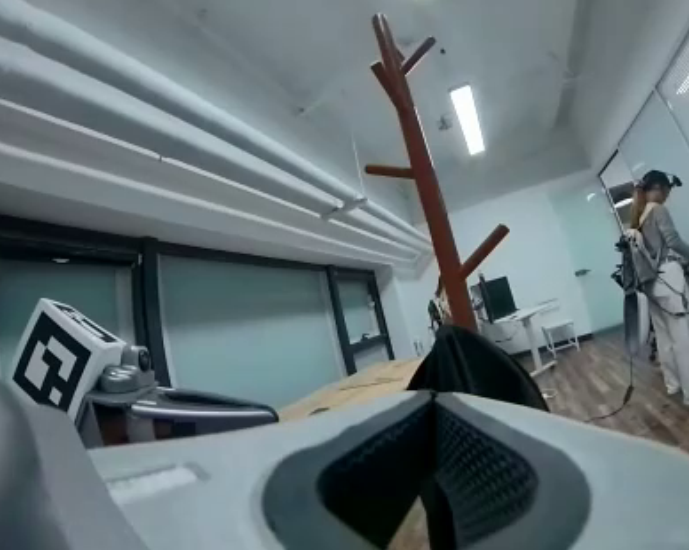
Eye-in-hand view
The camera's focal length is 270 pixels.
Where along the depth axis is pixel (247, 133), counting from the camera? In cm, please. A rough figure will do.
123
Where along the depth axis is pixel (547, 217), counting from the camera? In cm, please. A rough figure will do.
321
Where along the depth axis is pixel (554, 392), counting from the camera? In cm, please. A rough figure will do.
194
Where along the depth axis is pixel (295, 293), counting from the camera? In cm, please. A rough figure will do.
253
